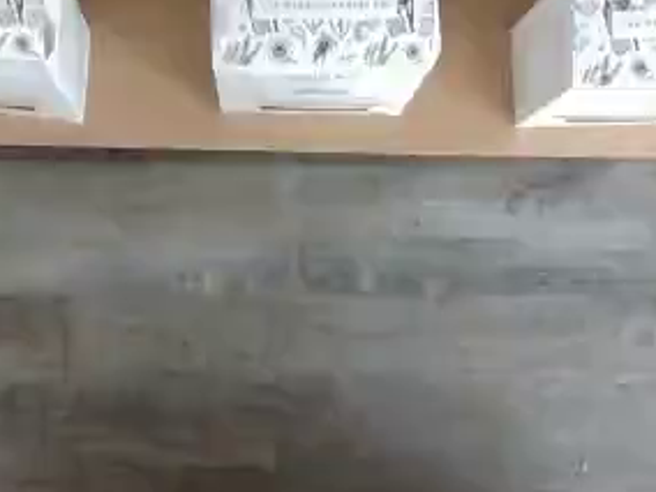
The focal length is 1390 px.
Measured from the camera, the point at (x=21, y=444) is ninety-eight centimetres away.
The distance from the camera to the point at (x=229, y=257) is ninety-nine centimetres.
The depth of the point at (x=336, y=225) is ninety-nine centimetres.
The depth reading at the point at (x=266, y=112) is ninety centimetres.
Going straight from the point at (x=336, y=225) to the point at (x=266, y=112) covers twelve centimetres.
